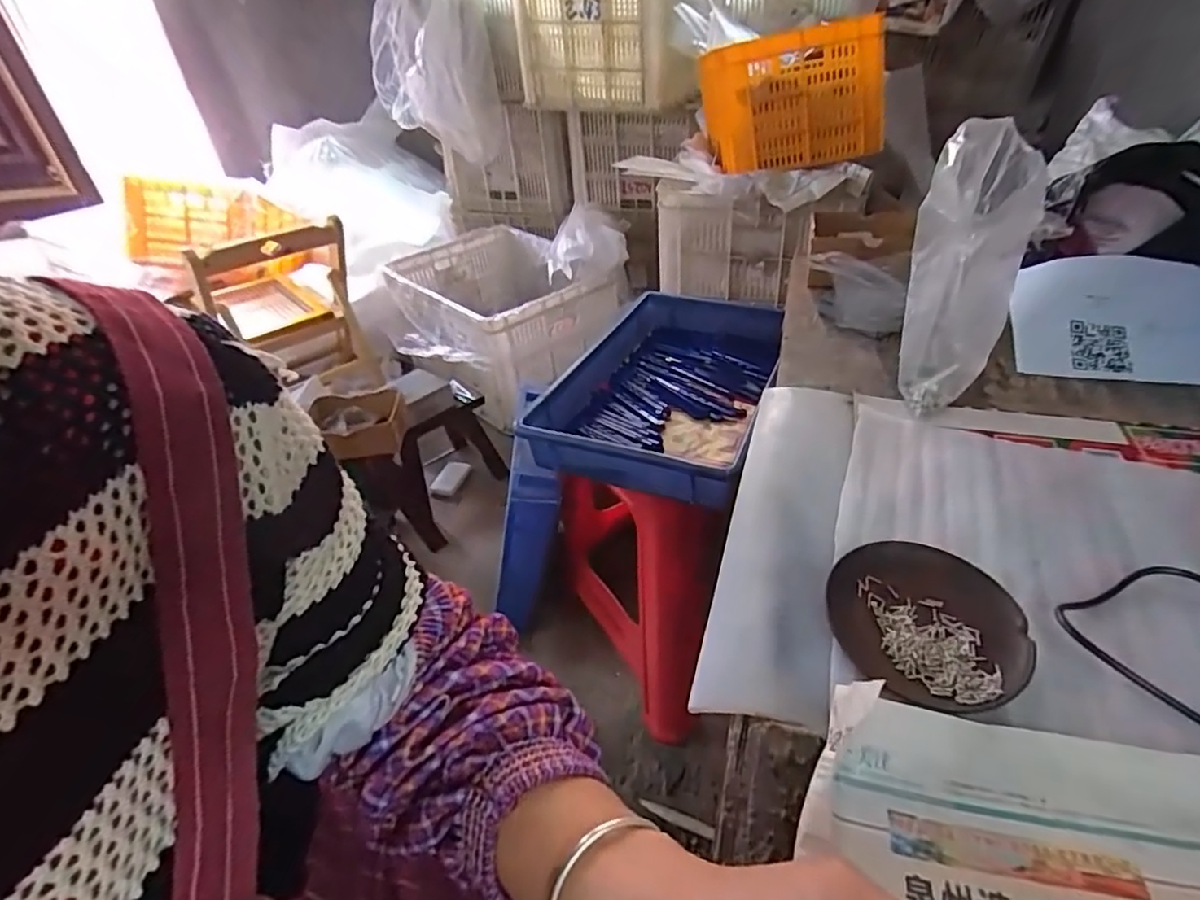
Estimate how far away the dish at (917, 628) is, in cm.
36.8
